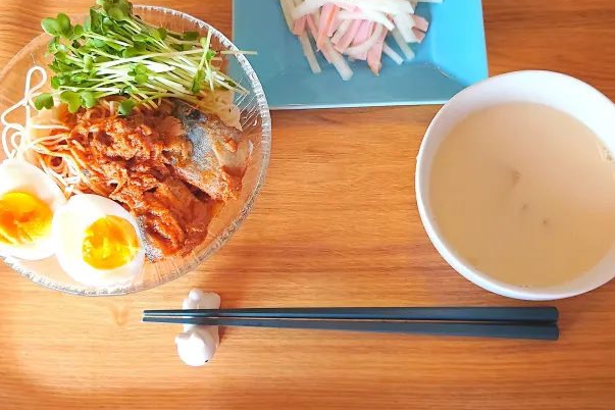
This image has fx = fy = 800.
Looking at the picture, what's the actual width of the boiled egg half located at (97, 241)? 0.044 meters.
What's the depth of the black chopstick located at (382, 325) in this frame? 0.429 meters.
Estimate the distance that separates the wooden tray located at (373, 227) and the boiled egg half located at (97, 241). 0.149 meters.
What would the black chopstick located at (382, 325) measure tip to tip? 0.220 meters.
